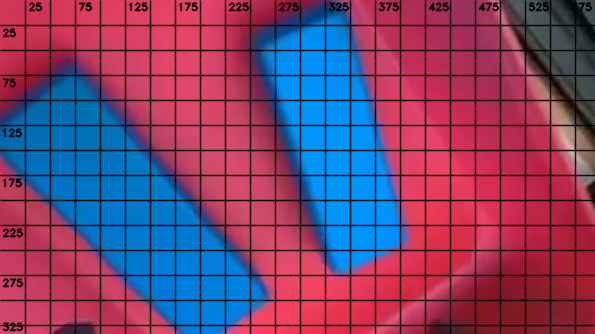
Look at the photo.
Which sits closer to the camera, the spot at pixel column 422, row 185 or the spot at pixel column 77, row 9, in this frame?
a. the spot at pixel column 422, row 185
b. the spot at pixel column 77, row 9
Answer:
b. the spot at pixel column 77, row 9
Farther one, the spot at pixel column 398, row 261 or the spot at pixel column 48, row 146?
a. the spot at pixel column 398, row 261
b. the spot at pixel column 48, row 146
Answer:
a. the spot at pixel column 398, row 261
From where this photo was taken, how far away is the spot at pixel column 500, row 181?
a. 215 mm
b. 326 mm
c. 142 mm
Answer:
a. 215 mm
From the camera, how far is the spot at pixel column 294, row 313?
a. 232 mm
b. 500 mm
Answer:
a. 232 mm
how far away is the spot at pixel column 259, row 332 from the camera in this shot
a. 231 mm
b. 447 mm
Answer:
a. 231 mm
